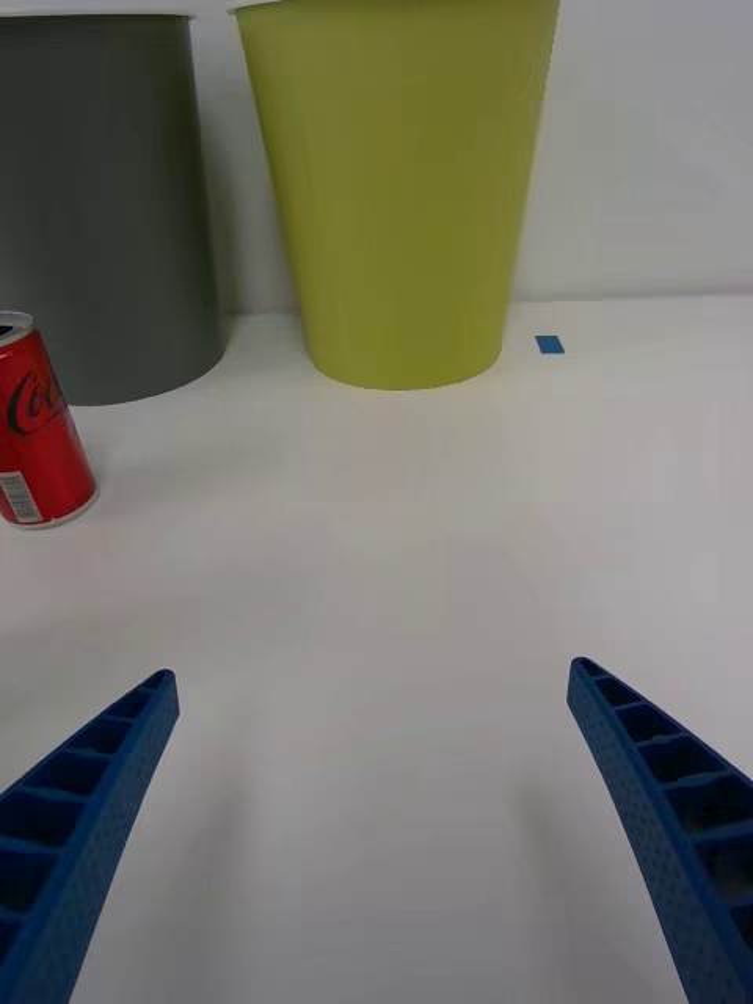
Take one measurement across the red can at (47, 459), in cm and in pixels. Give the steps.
Physical span ≈ 9.1 cm
Edge pixels: (47, 353), (47, 524)
Apparent span = 524 - 353 = 171 px
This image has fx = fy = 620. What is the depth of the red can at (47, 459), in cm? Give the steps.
Depth = focal length · physical span / apparent span = 620 · 9.1 / 171 = 33.0 cm
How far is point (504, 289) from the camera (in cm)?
44.5
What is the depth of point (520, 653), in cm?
25.5
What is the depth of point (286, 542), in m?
0.319
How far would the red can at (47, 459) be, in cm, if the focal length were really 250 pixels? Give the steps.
Depth = focal length · physical span / apparent span = 250 · 9.1 / 171 = 13.3 cm
